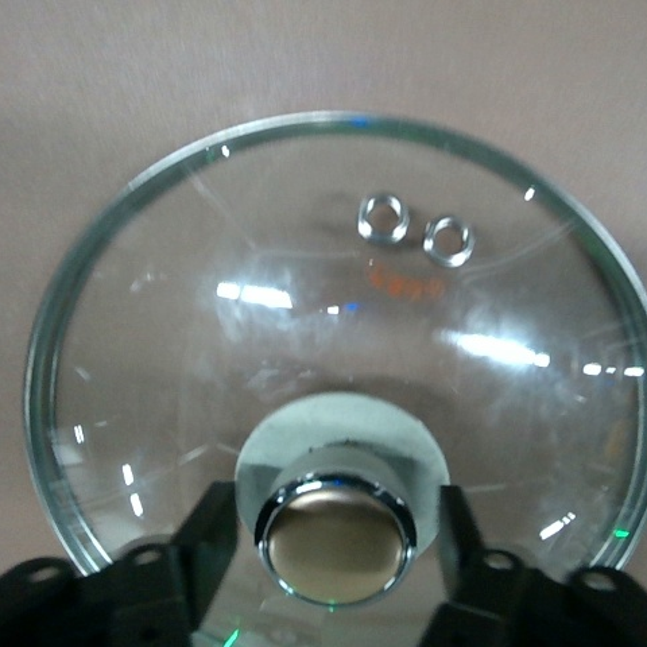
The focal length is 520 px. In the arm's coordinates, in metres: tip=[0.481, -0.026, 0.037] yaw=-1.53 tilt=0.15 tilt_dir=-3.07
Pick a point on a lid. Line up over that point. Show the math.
Lid: pixel (340, 283)
Spot straight below the gripper: (336, 526)
Offset right in the image ≈ 0.001 m
Offset up in the image ≈ 0.071 m
Image right, in the arm's axes = (cos(yaw), sin(yaw)) = (cos(-1.53), sin(-1.53)) = (0.041, -0.999)
Image up, in the arm's axes = (-sin(yaw), cos(yaw)) = (0.999, 0.041)
Move = offset right * image right + offset up * image up = 0.001 * (0.041, -0.999) + 0.071 * (0.999, 0.041) = (0.071, 0.002) m
Target = tip + move = (0.481, -0.026) + (0.071, 0.002) = (0.552, -0.024) m
Length of the move = sqrt(0.071^2 + 0.002^2) = 0.071 m
Lined up before the move (within 0.02 m)? 0.071 >= 0.02, so no
